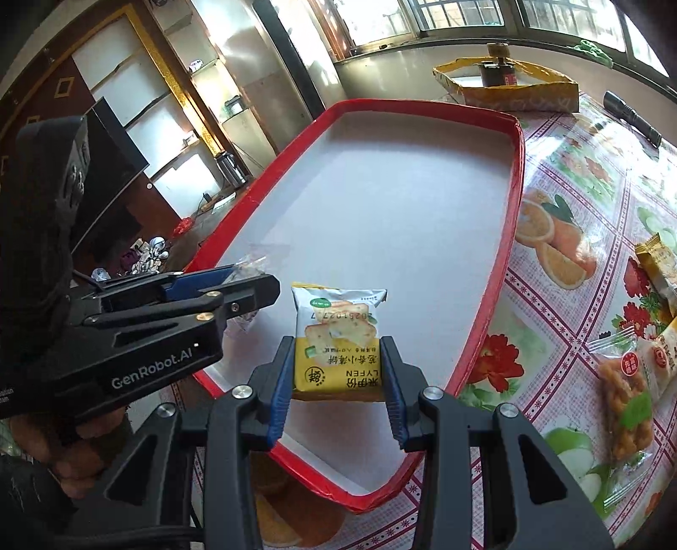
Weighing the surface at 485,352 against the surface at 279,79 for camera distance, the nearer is the surface at 485,352.
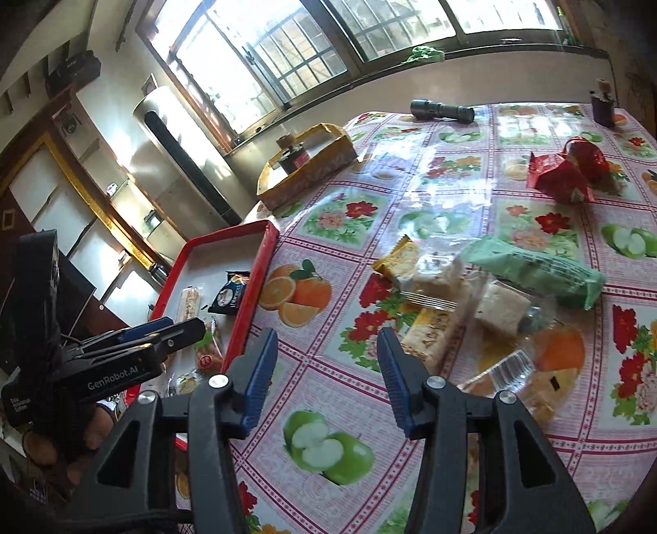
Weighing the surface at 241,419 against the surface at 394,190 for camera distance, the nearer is the surface at 241,419.
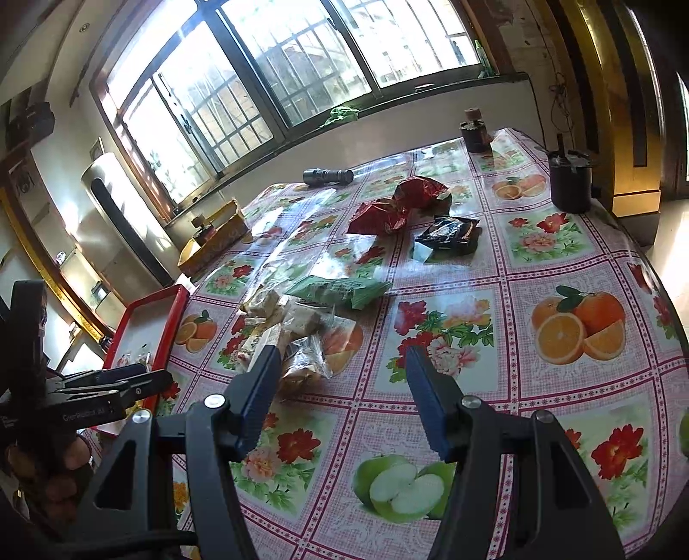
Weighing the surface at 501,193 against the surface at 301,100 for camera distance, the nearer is the surface at 501,193.
